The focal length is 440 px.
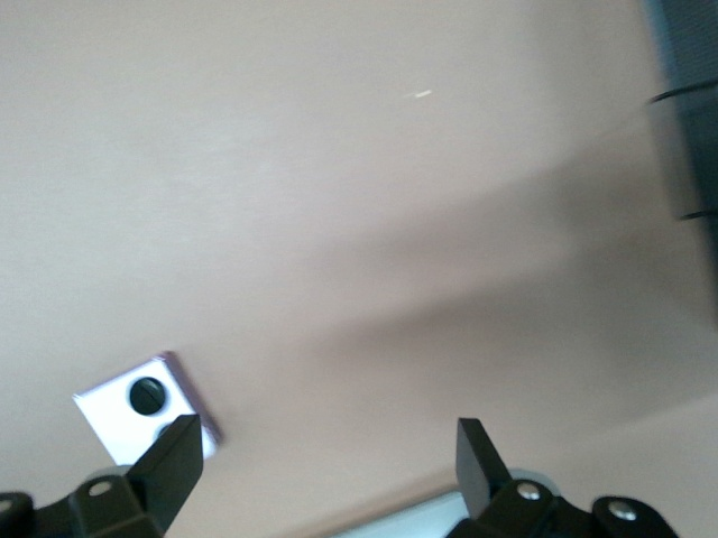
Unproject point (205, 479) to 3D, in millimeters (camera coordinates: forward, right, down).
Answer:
(349, -126, 169)

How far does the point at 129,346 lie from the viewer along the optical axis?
33.0 cm

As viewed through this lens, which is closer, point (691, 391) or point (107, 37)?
point (107, 37)

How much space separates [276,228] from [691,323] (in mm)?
324

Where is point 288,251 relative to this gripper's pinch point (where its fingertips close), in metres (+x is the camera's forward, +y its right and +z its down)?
(0.155, -0.043, -0.074)

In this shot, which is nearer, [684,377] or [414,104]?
[414,104]

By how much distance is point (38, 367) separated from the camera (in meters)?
0.332

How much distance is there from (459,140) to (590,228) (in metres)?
0.117

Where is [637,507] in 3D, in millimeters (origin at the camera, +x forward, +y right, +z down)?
(96, 62, 53)

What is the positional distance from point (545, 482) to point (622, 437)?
0.233 ft

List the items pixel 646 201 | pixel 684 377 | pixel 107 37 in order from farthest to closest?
pixel 684 377, pixel 646 201, pixel 107 37

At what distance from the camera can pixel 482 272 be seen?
0.323m

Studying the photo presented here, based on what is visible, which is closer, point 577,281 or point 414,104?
point 414,104

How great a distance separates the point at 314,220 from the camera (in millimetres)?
315

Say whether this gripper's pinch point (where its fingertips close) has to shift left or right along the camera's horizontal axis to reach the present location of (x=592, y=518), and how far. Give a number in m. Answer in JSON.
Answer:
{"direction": "right", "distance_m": 0.064}

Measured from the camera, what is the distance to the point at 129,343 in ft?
1.080

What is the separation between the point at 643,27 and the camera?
295 millimetres

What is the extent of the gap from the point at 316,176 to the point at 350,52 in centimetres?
8.7

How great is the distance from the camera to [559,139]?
0.307 meters

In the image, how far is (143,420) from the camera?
33.0 cm

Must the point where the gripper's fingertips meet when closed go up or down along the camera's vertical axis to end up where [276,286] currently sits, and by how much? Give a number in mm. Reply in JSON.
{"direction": "up", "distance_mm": 48}

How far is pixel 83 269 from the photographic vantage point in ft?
1.047

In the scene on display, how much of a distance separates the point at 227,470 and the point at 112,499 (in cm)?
27.2

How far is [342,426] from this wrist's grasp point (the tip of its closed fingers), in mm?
189

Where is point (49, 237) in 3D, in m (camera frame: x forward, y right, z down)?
(0.315, -0.229, -0.025)

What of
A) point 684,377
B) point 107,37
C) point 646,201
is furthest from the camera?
point 684,377

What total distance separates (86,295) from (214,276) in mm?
98
